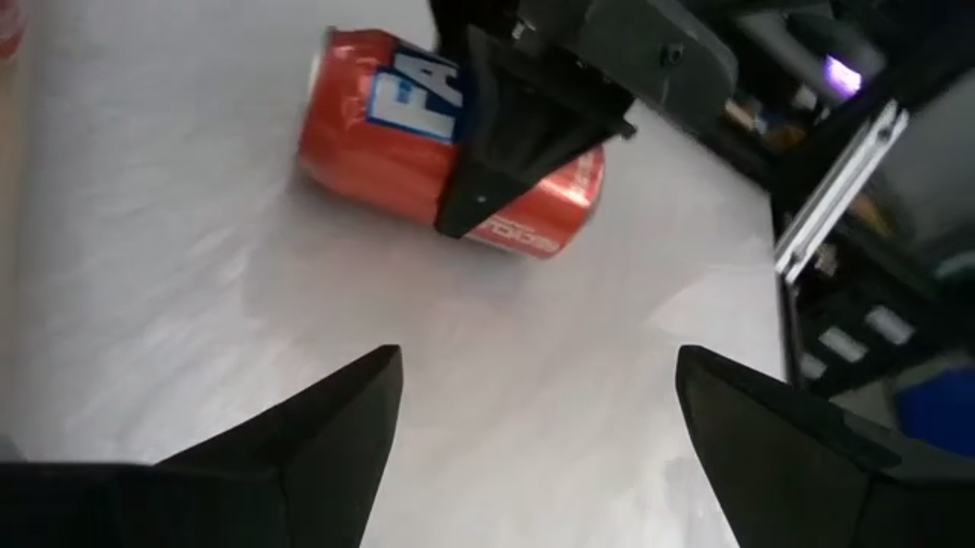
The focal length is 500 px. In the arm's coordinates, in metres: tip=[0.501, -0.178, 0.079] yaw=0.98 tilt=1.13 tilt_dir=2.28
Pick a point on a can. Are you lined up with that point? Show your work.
Can: pixel (387, 114)
Going straight down, the gripper lands at: (402, 471)
Gap right in the image ≈ -0.042 m
Gap up in the image ≈ 0.093 m
Image right, in the arm's axes = (cos(yaw), sin(yaw)) = (cos(0.98), sin(0.98)) = (0.557, 0.830)
Image up, in the arm's axes = (-sin(yaw), cos(yaw)) = (-0.830, 0.557)
Move = gap right × image right + gap up × image up = -0.042 × (0.557, 0.830) + 0.093 × (-0.830, 0.557) = (-0.101, 0.017) m
Goal = tip + move = (0.501, -0.178) + (-0.101, 0.017) = (0.400, -0.161) m
Distance to move = √((-0.101)² + 0.017²) = 0.102 m
Lined up (within 0.02 m)? 0.102 ≥ 0.02, so no
